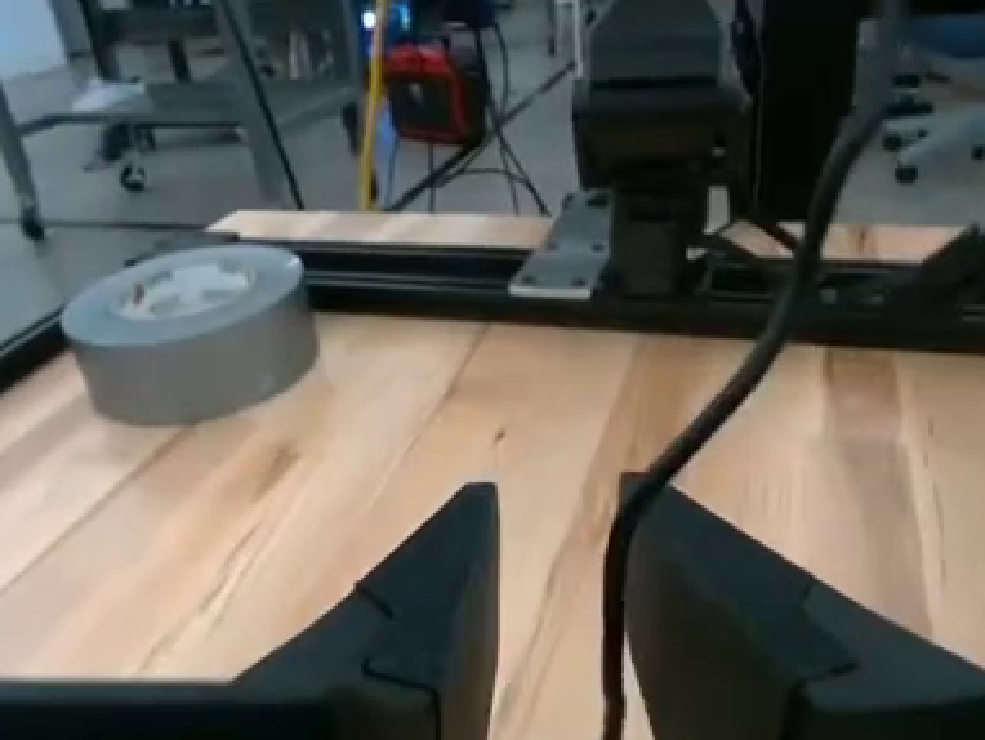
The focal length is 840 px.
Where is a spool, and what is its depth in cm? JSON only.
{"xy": [189, 328], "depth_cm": 43.6}
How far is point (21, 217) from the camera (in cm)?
301.0
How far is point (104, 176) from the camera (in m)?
3.543
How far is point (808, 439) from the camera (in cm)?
38.4
